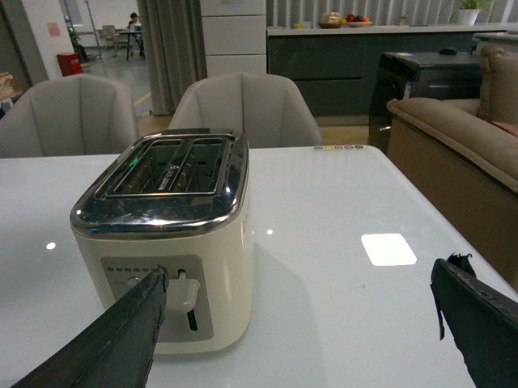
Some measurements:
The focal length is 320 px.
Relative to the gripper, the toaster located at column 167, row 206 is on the left.
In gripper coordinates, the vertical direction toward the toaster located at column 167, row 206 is down.
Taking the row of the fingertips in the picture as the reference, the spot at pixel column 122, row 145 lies above it.
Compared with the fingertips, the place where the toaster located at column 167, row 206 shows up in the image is higher.
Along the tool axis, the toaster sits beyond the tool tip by 0.155 m.
